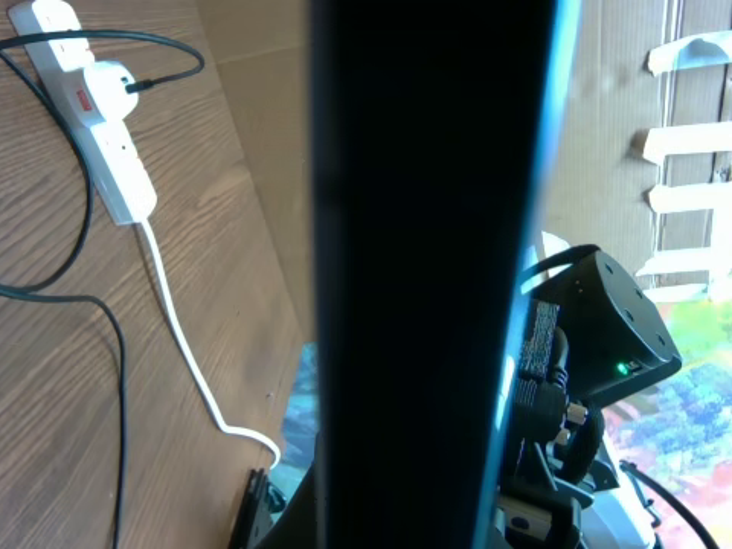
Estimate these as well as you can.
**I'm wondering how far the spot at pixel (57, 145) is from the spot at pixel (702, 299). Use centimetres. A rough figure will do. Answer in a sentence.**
It's about 116 cm.

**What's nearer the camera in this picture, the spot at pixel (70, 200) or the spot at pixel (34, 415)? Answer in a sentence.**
It looks like the spot at pixel (34, 415) is nearer.

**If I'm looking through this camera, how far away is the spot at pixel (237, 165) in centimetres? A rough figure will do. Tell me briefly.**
Maybe 87 cm.

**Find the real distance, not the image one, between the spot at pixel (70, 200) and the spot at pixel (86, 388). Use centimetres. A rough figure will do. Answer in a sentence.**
My estimate is 17 cm.

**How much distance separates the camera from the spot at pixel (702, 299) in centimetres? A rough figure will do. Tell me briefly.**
Around 103 cm.

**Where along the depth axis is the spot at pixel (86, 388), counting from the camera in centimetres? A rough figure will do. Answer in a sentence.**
The spot at pixel (86, 388) sits about 43 cm away.

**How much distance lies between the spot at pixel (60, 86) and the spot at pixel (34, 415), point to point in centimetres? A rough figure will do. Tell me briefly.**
Straight line: 28 cm.

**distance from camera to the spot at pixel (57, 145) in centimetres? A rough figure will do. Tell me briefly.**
About 44 cm.

